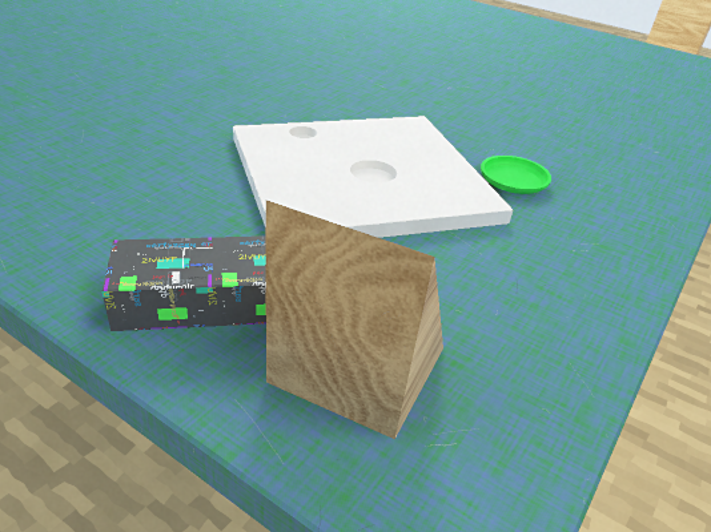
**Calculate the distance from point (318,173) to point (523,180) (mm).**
roughly 174 mm

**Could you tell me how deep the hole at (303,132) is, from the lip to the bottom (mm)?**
roughly 8 mm

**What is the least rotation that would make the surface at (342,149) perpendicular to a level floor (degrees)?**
roughly 90 deg

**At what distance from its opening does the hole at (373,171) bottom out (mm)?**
roughly 7 mm

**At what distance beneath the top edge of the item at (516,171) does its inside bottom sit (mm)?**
roughly 7 mm

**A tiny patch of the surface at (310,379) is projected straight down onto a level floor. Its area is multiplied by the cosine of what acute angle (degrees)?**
roughly 90 deg

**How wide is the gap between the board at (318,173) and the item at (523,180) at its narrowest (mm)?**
roughly 8 mm

